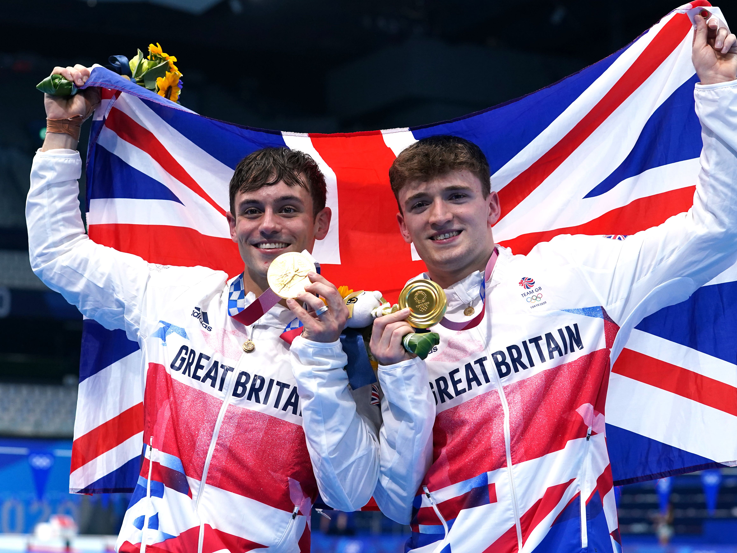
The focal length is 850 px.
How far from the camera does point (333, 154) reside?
3.50 m

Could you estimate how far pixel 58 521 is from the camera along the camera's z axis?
11259mm

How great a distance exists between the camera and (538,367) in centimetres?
246

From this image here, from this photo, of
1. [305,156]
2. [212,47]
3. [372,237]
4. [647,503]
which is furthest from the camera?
[212,47]

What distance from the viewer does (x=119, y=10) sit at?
11.4 metres

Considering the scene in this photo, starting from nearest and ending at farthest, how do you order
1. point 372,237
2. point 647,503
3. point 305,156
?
point 305,156 < point 372,237 < point 647,503

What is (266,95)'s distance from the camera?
14.0m

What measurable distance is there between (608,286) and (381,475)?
861 mm

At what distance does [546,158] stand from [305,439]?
147 cm

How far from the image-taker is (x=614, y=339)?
98.0 inches

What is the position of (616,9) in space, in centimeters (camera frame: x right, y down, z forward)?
(331, -355, 1131)

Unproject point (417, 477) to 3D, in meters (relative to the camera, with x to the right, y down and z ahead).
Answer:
(0.14, 0.57, 2.41)

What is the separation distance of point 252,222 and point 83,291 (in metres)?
0.65

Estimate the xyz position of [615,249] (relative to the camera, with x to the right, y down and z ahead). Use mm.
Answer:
(735, -81, 2519)

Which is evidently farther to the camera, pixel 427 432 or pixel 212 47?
pixel 212 47

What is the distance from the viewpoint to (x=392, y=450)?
239 cm

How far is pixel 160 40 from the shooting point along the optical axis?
494 inches

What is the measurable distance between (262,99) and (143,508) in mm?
12077

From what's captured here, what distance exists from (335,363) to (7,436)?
1236 centimetres

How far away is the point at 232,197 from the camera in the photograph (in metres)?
2.79

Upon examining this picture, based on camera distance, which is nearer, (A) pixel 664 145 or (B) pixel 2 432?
(A) pixel 664 145

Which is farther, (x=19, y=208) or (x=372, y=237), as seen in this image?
(x=19, y=208)

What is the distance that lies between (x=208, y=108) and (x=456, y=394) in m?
11.9
